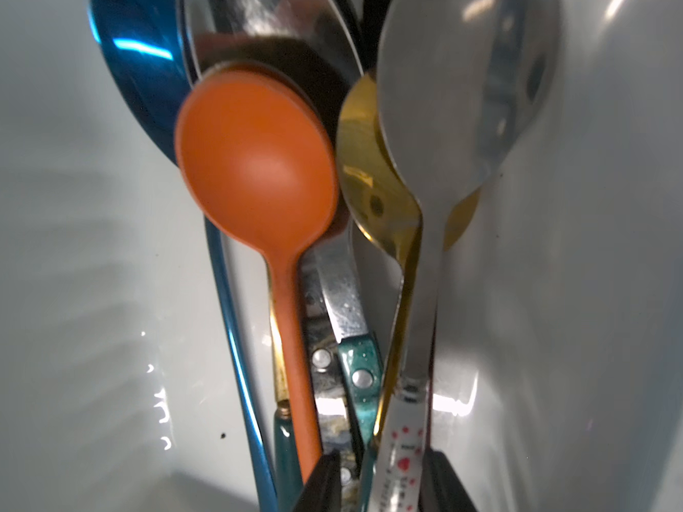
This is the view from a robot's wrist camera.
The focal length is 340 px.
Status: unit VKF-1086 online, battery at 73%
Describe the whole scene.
Several spoons and other utensils lie in a heap inside a glossy white container, seen from above. Their colours include orange, blue, gold and silver, and some have coloured handles. Two dark gripper tips reach in from the bottom, on either side of a light handle with small red decorations.
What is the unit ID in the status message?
VKF-1086
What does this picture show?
It shows a pile of spoons and other utensils in different colours lying in a white container, with the dark tips of a gripper at the bottom edge.
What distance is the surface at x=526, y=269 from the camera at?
10.3 cm
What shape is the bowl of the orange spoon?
A rounded oval
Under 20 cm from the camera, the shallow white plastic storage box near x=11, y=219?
yes
